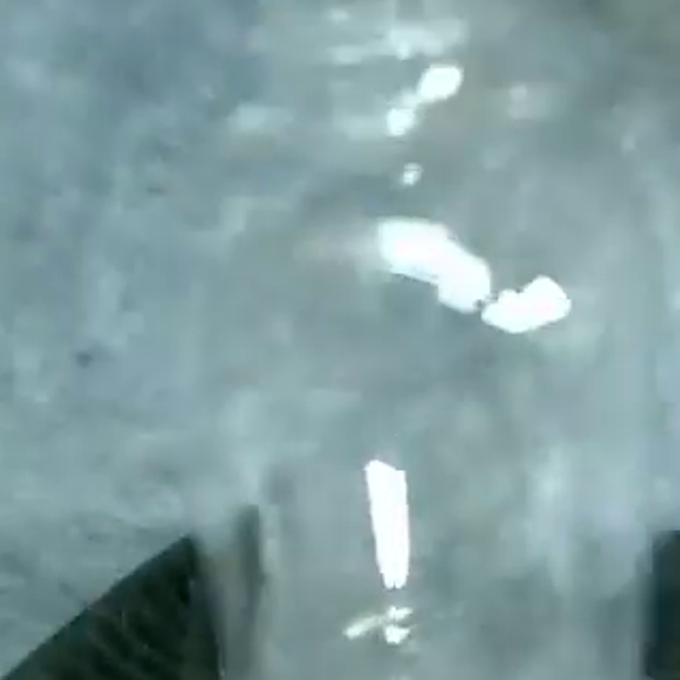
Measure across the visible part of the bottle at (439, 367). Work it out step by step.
Real span ≈ 4.3 cm
Endpoints: (244, 367), (648, 367)
Apparent span = 648 - 244 = 404 px
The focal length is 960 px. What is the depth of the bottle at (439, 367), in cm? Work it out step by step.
Depth = focal length · real span / apparent span = 960 · 4.3 / 404 = 10.2 cm
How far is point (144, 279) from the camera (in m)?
0.10
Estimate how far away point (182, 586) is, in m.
0.11
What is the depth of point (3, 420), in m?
0.11
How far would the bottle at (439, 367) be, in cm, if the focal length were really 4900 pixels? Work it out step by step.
Depth = focal length · real span / apparent span = 4900 · 4.3 / 404 = 52.2 cm
